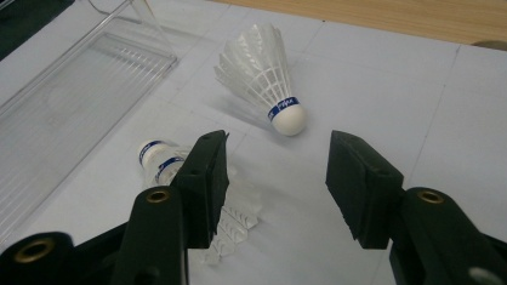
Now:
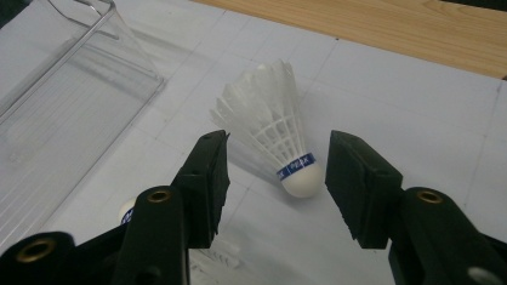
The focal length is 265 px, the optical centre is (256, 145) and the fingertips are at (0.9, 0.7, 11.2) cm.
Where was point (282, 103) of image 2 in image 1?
[271, 56]
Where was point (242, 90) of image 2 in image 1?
[239, 45]
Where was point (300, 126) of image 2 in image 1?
[287, 77]
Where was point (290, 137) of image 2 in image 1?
[278, 83]
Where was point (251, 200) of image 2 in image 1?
[248, 143]
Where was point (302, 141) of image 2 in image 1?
[288, 88]
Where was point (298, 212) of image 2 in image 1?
[288, 150]
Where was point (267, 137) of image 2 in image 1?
[259, 83]
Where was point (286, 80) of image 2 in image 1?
[275, 39]
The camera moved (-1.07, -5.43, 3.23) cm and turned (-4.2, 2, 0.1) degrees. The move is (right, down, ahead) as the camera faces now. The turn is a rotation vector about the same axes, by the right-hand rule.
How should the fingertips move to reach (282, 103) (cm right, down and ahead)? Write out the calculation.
Match in image 1: (271, 56)
Lens distortion: small
With the camera's turn undone = (271, 56) rotated by (4.2, -2, -0.1) degrees = (262, 34)
Shift in y = 34 - 103 = -69 px
Pixels from centre = 34 - 145 = -111 px
Depth = (focal length * move down - pixels from centre * move ahead) / shift = (265 * (-5.43) - (-111) * 3.23) / (-69) = (-1438.95 - (-358.53)) / (-69) = -1080.42 / (-69) = 15.7 cm
Right of the camera = (x - centre x) * depth / focal length = (282 - 256) * 15.7 / 265 = 1.5 cm
Down from the camera = (y - centre y) * depth / focal length = (103 - 145) * 15.7 / 265 = -2.5 cm
From the fingertips = (right, down, depth) - fingertips = (1.5, -2.5, 15.7) - (0.9, 0.7, 11.2) = (0.6, -3.2, 4.5) cm
Would closing now pinch that exact spot? no
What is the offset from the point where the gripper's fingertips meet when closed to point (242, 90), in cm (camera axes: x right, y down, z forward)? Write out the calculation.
Match in image 1: (239, 45)
Lens distortion: small
With the camera's turn undone = (239, 45) rotated by (4.2, -2, -0.1) degrees = (229, 22)
Shift in y = 22 - 90 = -68 px
Pixels from centre = 22 - 145 = -123 px
Depth = (focal length * move down - pixels from centre * move ahead) / shift = (265 * (-5.43) - (-123) * 3.23) / (-68) = (-1438.95 - (-397.29)) / (-68) = -1041.66 / (-68) = 15.3 cm
Right of the camera = (x - centre x) * depth / focal length = (242 - 256) * 15.3 / 265 = -0.8 cm
Down from the camera = (y - centre y) * depth / focal length = (90 - 145) * 15.3 / 265 = -3.2 cm
From the fingertips = (right, down, depth) - fingertips = (-0.8, -3.2, 15.3) - (0.9, 0.7, 11.2) = (-1.7, -3.9, 4.1) cm
Would closing now pinch that exact spot? no
